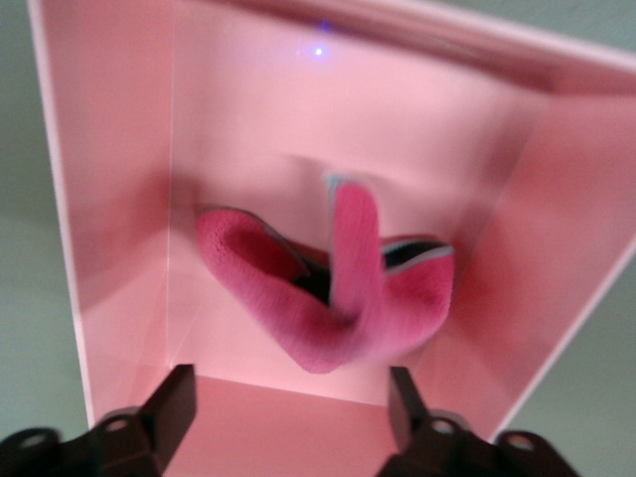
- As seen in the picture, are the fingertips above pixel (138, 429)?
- yes
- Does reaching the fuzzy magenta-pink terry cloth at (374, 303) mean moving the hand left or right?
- right
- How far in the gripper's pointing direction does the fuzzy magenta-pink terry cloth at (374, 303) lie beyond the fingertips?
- 7.4 cm
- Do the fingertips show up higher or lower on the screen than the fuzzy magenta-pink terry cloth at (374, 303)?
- lower
